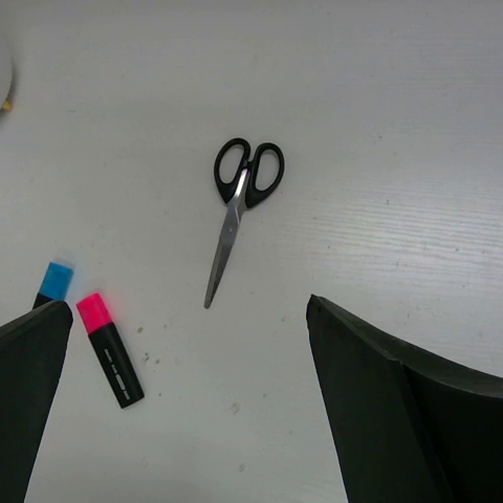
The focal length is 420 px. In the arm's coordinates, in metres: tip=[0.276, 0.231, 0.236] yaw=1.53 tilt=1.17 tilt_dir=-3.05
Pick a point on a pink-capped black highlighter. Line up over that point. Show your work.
Pink-capped black highlighter: at (103, 334)
Where the gripper would land: (269, 343)
Error right in the picture ≈ -0.146 m
Error up in the picture ≈ 0.010 m
Picture right, in the arm's axes = (cos(yaw), sin(yaw)) = (cos(1.53), sin(1.53)) = (0.041, 0.999)
Picture up, in the arm's axes = (-sin(yaw), cos(yaw)) = (-0.999, 0.041)
Move = error right · picture right + error up · picture up = -0.146 · (0.041, 0.999) + 0.010 · (-0.999, 0.041) = (-0.016, -0.145) m
Target = tip + move = (0.276, 0.231) + (-0.016, -0.145) = (0.260, 0.086) m
Length of the move = √((-0.016)² + (-0.145)²) = 0.146 m
Already lined up (within 0.02 m)? 0.146 ≥ 0.02, so no
